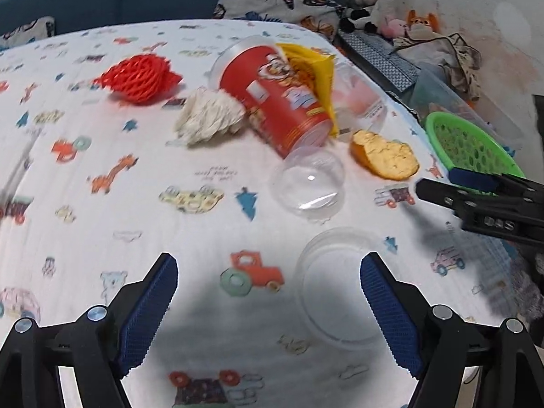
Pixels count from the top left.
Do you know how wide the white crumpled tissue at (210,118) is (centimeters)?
6cm, roughly.
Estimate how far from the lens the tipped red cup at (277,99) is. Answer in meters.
Maybe 0.24m.
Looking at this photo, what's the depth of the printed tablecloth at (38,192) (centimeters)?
Approximately 19cm.
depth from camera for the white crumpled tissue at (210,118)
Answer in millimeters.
Depth: 239mm.
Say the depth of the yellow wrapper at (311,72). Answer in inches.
Around 10in.
